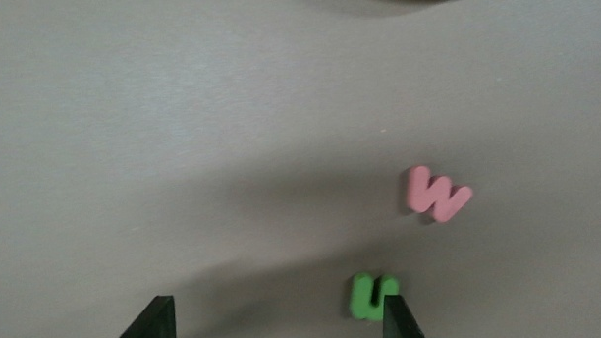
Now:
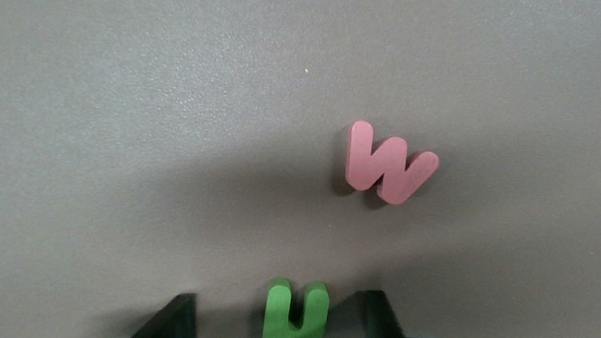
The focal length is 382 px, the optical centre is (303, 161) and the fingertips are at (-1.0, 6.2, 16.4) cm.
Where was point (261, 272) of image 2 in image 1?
[349, 268]
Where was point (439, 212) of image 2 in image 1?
[471, 227]
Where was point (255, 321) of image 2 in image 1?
[344, 301]
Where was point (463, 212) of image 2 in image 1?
[487, 227]
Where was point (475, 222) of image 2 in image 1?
[501, 237]
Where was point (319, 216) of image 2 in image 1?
[389, 230]
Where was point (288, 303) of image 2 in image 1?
[370, 289]
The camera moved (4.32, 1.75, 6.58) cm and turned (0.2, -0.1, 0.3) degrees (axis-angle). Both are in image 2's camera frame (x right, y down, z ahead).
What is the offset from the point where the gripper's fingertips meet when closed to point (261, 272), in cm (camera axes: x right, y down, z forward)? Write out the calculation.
In image 1: (349, 268)
Lens distortion: small
Corrected for the turn = (349, 268) rotated by (-0.2, 0.1, -0.3) degrees = (350, 269)
Parallax in x = 350 - 261 = 89 px
Pixels from centre = 350 - 303 = 47 px
Depth = (focal length × move right - pixels from centre × move ahead) / parallax = (382 × 4.32 - 47 × 6.58) / 89 = (1650.24 - 309.26) / 89 = 1340.98 / 89 = 15.1 cm
Right of the camera = (x - centre x) × depth / focal length = (261 - 303) × 15.1 / 382 = -1.7 cm
Down from the camera = (y - centre y) × depth / focal length = (272 - 161) × 15.1 / 382 = 4.4 cm
Offset = (right, down, depth) - fingertips = (-1.7, 4.4, 15.1) - (-1.0, 6.2, 16.4) = (-0.7, -1.8, -1.3) cm
Between the fingers? no
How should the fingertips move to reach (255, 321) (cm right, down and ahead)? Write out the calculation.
In image 1: (344, 301)
Lens distortion: small
Corrected for the turn = (344, 301) rotated by (-0.2, 0.1, -0.3) degrees = (345, 302)
Parallax in x = 345 - 255 = 90 px
Pixels from centre = 345 - 303 = 42 px
Depth = (focal length × move right - pixels from centre × move ahead) / parallax = (382 × 4.32 - 42 × 6.58) / 90 = (1650.24 - 276.36) / 90 = 1373.88 / 90 = 15.3 cm
Right of the camera = (x - centre x) × depth / focal length = (255 - 303) × 15.3 / 382 = -1.9 cm
Down from the camera = (y - centre y) × depth / focal length = (321 - 161) × 15.3 / 382 = 6.4 cm
Offset = (right, down, depth) - fingertips = (-1.9, 6.4, 15.3) - (-1.0, 6.2, 16.4) = (-0.9, 0.2, -1.1) cm
Between the fingers? yes
